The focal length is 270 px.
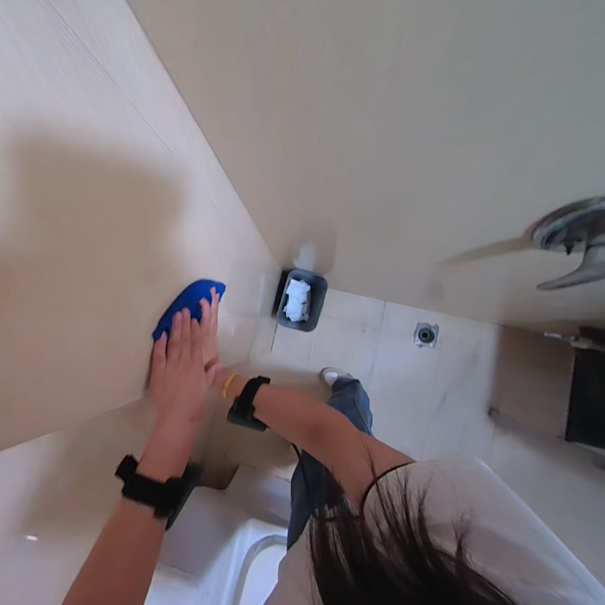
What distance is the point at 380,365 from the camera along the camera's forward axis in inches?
51.85

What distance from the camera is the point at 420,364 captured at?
4.248ft

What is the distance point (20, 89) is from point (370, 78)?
1031 millimetres

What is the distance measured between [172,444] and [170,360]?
103mm

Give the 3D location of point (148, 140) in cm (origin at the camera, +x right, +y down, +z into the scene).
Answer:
(-15.5, -16.2, 26.7)

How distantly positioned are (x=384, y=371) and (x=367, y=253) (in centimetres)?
61.6

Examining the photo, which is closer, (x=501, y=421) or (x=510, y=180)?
(x=510, y=180)

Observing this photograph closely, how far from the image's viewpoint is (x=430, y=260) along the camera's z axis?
0.830 meters

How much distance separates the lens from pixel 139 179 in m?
0.270

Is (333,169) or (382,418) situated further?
(382,418)

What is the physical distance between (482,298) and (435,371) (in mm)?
408

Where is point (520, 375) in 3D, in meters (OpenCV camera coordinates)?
(0.977, 0.329, 1.196)

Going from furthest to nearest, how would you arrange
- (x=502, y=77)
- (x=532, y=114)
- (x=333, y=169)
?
(x=333, y=169) → (x=502, y=77) → (x=532, y=114)

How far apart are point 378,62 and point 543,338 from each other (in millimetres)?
1133

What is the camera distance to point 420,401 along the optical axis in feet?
4.227

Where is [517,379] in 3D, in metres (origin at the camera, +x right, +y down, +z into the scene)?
(0.988, 0.353, 1.222)

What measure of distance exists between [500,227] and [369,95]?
669 millimetres

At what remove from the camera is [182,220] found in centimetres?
36.4

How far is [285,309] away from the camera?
128.1cm

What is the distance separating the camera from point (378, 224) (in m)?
0.976

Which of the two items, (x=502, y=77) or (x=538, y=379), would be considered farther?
(x=538, y=379)

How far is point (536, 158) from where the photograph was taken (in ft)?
1.631

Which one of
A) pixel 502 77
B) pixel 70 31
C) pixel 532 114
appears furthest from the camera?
pixel 502 77
